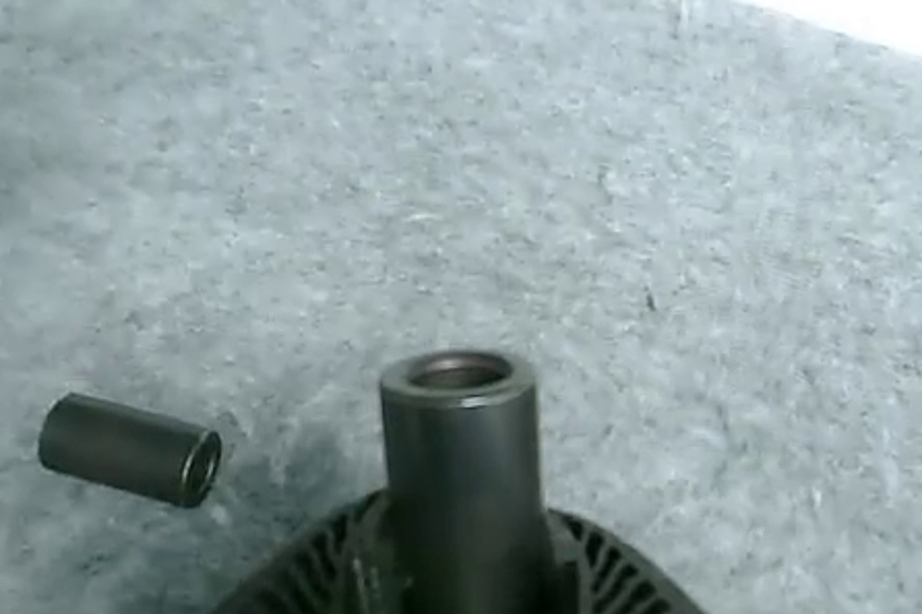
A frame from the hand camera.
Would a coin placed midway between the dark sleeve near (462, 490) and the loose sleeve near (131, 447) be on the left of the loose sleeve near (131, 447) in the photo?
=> no
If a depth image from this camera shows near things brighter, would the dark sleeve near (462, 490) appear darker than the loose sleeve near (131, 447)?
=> no
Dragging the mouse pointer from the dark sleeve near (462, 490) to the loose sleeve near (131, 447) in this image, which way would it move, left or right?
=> left
